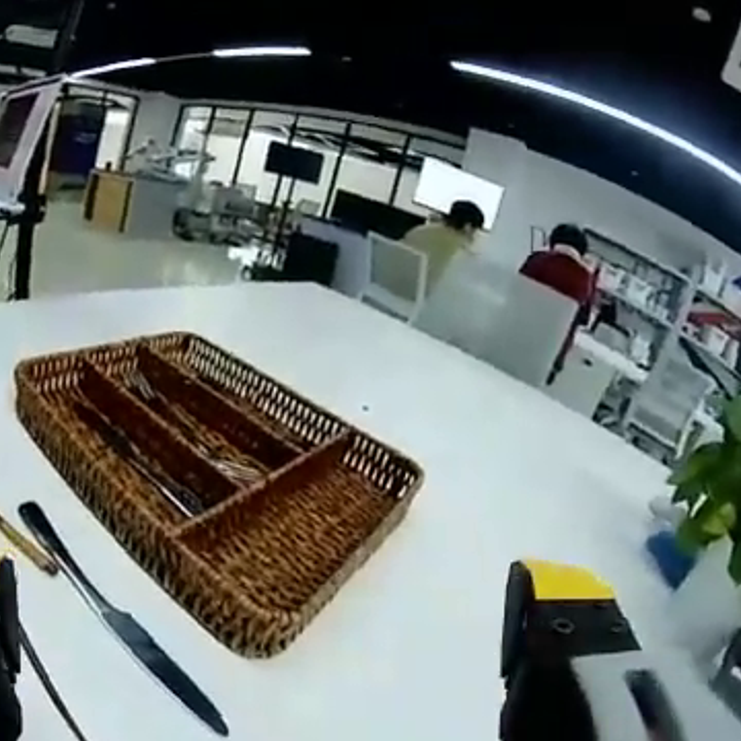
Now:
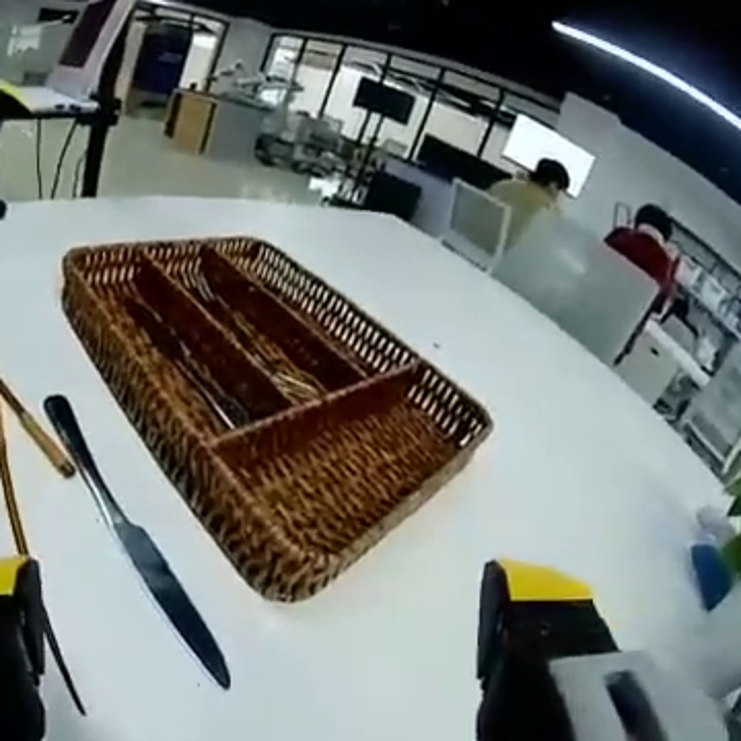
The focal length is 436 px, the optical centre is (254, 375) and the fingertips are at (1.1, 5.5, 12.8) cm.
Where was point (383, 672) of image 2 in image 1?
[359, 704]
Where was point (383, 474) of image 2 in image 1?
[330, 536]
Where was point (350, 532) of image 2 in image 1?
[307, 590]
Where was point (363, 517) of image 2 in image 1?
[316, 576]
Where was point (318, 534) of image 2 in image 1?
[279, 596]
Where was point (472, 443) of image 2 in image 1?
[408, 494]
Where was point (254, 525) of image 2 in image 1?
[223, 597]
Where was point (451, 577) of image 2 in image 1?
[407, 614]
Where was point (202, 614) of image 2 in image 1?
[192, 677]
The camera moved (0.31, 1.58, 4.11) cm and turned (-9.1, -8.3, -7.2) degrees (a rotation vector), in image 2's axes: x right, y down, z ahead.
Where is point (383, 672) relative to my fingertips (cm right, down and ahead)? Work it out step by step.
In image 1: (359, 704)
Lens distortion: too large to triangulate
Depth by eye ≈ 20.3 cm
Right of the camera ≈ 7.5 cm
Down from the camera ≈ 17.3 cm
From the fingertips = (right, down, depth) - fingertips = (7.5, 17.3, 20.3) - (1.1, 5.5, 12.8) = (6.4, 11.8, 7.5) cm
Between the fingers? no
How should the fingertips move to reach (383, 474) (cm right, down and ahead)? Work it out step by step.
In image 1: (330, 536)
Lens distortion: small
With the camera's turn undone = (330, 536) rotated by (9.1, 8.3, 7.2) degrees = (375, 477)
Shift in x = 375 - 383 = -8 px, too small to triangulate
Depth by eye ≈ 32.5 cm
Right of the camera ≈ 10.1 cm
Down from the camera ≈ 7.8 cm
From the fingertips = (right, down, depth) - fingertips = (10.1, 7.8, 32.5) - (1.1, 5.5, 12.8) = (9.0, 2.3, 19.7) cm
Between the fingers? no
